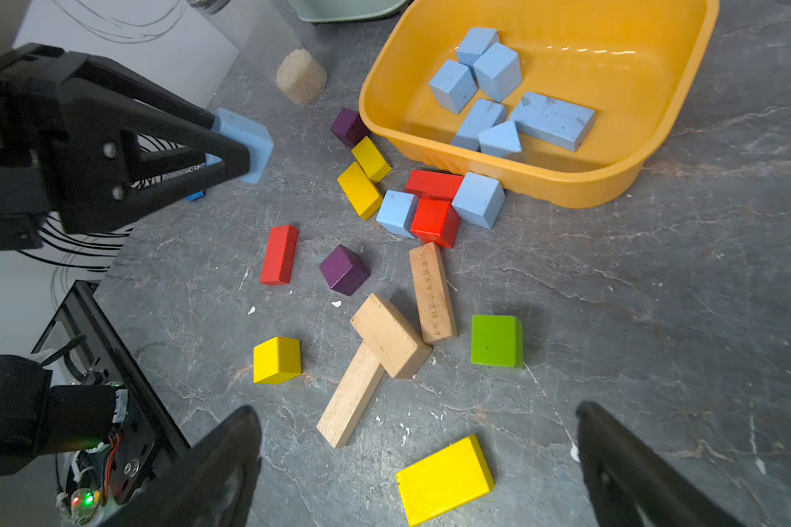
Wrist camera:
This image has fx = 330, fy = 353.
Question: In pixel coordinates where y counts downward from the top row, which of the yellow block seen at 451,477 or the blue cube seen at 480,195 has the larger y value?
Answer: the yellow block

Question: Would turning the camera to the left make the yellow plastic tub seen at 607,29 drift toward the edge of the frame?
Answer: yes

Question: If the image centre were the origin and the x-axis pointed right, would the yellow plastic tub seen at 607,29's x value be negative or positive?
Answer: positive

Question: Would you disagree or agree with calling it a mistake to say the blue cube seen at 480,195 is left of the gripper from the camera's view?
Answer: agree

